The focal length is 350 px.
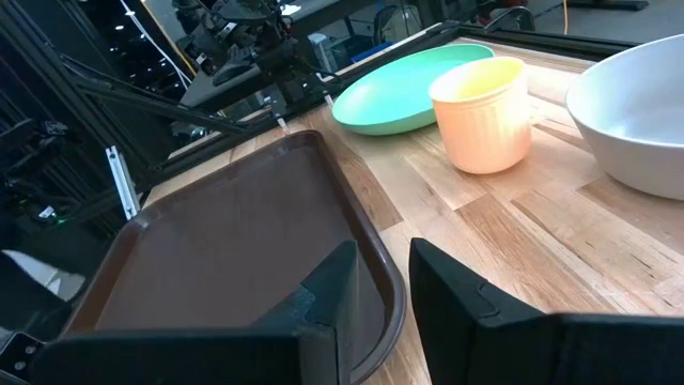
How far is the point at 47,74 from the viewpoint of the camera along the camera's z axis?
0.589 m

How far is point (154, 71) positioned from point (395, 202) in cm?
351.8

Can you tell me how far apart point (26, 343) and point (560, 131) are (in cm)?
60.2

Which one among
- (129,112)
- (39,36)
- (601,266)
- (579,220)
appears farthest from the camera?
(129,112)

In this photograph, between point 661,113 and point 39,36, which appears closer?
point 661,113

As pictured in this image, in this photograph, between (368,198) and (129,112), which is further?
(129,112)

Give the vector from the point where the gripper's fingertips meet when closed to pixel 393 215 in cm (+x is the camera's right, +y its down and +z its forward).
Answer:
(3.7, 0.5, 24.9)

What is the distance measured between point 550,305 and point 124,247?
555 millimetres

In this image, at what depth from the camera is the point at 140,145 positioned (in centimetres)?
75.4

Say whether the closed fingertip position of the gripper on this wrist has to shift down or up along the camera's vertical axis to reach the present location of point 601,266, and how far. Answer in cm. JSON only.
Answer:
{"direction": "down", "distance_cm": 3.2}

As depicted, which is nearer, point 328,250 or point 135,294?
point 328,250

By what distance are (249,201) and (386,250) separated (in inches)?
10.68

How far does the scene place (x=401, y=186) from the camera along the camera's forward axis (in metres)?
0.392

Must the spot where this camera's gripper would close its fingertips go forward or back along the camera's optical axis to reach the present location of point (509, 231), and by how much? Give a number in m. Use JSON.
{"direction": "forward", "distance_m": 0.176}

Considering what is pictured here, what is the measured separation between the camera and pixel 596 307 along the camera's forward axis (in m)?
0.212

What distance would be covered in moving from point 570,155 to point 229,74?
0.948 meters

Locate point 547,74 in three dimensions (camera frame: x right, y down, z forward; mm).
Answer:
(270, -159, 463)

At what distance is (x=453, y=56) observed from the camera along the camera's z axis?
56.5 centimetres

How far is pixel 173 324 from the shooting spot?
35.1 cm

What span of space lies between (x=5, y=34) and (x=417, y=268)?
2.555 feet

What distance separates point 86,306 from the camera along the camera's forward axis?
0.407 metres

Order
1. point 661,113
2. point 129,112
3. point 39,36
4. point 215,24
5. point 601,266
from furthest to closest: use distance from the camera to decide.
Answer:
point 129,112, point 39,36, point 215,24, point 661,113, point 601,266

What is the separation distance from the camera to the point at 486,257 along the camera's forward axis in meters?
0.273

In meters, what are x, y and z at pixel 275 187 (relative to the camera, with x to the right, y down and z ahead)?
(-0.105, -0.007, 0.503)

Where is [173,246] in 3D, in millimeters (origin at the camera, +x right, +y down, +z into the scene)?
(-244, 76, 482)

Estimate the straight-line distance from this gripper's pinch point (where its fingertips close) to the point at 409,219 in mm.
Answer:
239

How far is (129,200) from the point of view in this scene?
2.122 ft
